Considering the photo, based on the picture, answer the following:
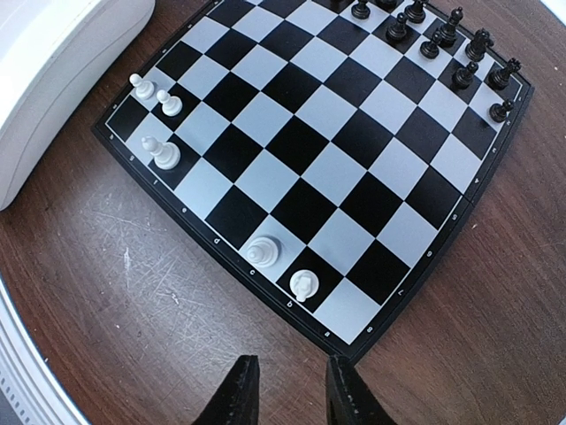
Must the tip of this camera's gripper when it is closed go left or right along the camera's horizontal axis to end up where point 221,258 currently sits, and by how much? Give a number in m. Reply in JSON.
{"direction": "left", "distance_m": 0.045}

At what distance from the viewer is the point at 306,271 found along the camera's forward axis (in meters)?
0.185

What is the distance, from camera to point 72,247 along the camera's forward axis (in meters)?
0.221

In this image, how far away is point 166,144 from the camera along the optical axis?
7.67 inches

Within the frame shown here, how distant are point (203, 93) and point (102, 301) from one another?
190 millimetres

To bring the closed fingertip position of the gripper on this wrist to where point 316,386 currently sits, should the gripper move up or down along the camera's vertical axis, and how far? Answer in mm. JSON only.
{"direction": "down", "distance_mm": 74}

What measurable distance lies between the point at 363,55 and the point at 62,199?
291 millimetres

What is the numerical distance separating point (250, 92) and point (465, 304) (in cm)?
22.4

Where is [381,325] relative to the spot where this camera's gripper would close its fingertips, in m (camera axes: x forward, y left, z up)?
(0.088, -0.060, -0.021)

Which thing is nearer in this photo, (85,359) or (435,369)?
(435,369)

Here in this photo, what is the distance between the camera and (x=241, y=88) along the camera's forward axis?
0.206m

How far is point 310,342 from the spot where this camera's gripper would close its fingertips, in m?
0.114

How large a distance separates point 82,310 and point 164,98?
194mm

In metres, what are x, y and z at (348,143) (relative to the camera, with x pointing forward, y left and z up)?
(0.195, -0.041, 0.044)

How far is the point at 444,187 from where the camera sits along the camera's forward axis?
0.187 m

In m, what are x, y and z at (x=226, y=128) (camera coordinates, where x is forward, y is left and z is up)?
(0.203, 0.043, 0.057)

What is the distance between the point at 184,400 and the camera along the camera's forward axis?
199 millimetres

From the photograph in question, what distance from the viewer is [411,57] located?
0.199 m

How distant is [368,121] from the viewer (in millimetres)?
196

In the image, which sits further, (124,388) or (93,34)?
(124,388)

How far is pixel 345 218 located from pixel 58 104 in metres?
0.261

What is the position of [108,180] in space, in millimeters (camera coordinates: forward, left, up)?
(225, 153, 26)

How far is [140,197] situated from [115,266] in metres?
0.061

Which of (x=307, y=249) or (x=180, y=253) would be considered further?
(x=180, y=253)

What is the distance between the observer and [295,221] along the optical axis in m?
0.192
